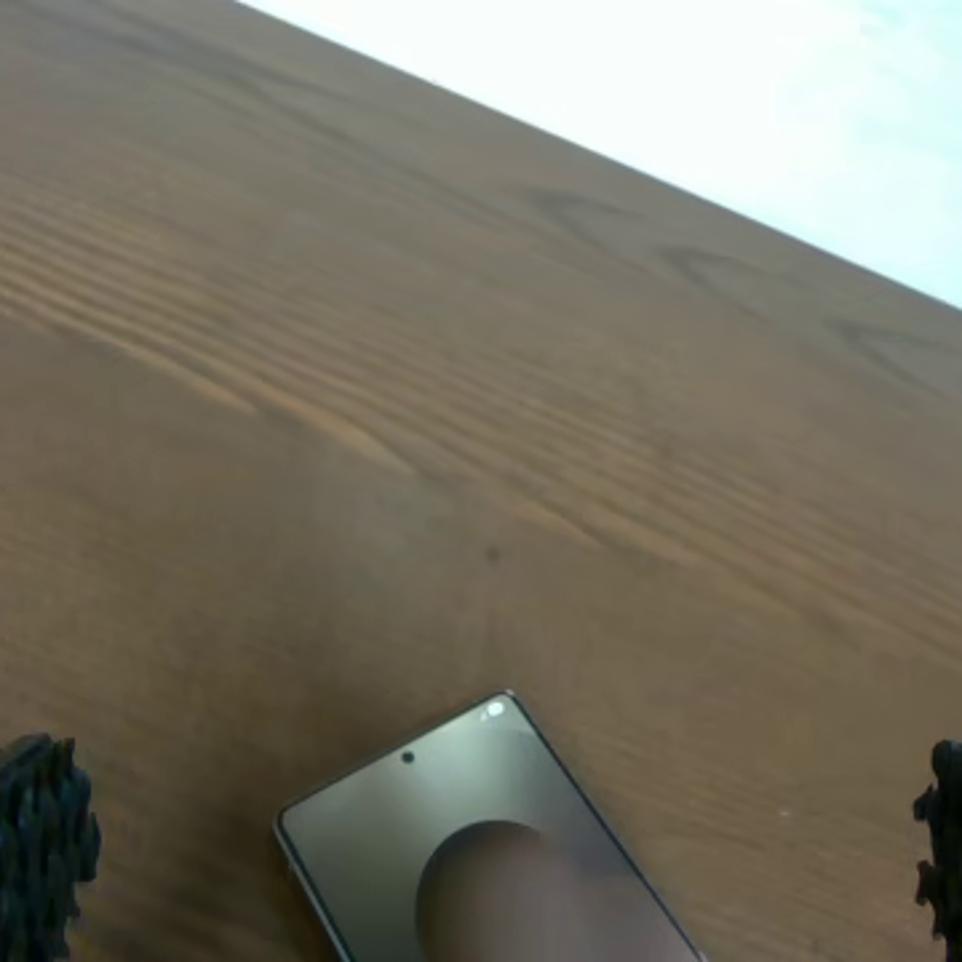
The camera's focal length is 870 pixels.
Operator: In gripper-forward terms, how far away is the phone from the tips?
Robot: 8.5 cm
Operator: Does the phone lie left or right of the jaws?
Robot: left
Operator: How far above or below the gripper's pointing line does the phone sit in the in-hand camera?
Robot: down 11.4 cm
